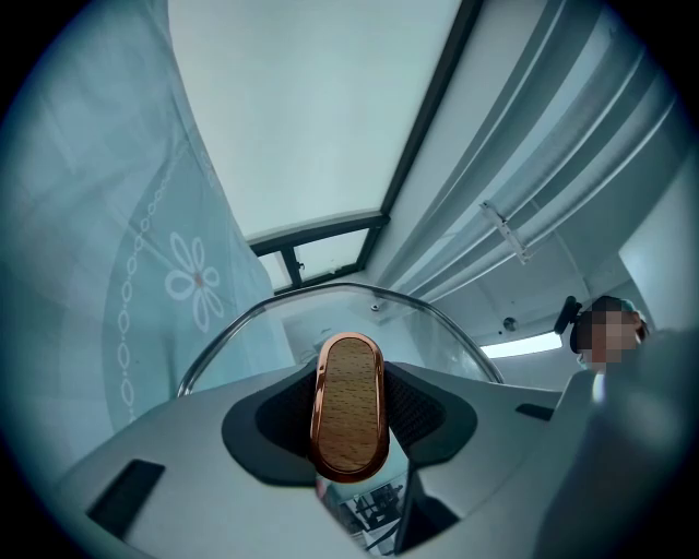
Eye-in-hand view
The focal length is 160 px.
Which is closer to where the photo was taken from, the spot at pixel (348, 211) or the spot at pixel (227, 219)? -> The spot at pixel (227, 219)
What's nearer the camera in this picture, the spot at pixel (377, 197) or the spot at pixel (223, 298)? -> The spot at pixel (223, 298)
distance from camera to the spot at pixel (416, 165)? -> About 953 millimeters
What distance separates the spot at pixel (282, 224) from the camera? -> About 1094 millimeters
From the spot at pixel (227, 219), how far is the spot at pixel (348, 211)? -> About 992 millimeters
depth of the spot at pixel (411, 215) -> About 1172 millimeters
